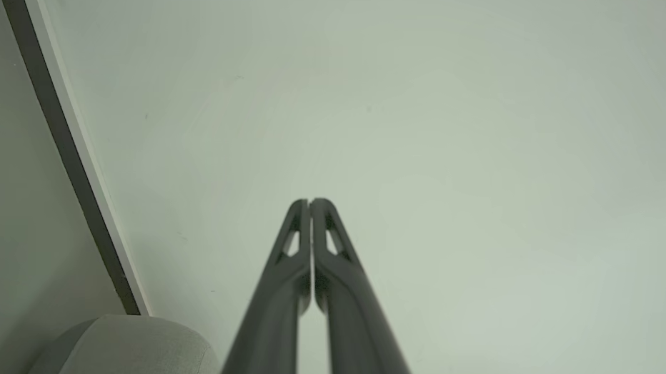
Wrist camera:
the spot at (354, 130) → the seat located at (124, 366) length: 583 millimetres
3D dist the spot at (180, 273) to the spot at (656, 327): 1336 millimetres
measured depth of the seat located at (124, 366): 562 millimetres
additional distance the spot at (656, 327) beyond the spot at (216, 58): 458 millimetres
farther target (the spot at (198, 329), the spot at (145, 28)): The spot at (198, 329)
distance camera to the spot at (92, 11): 523 millimetres
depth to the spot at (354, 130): 667 millimetres
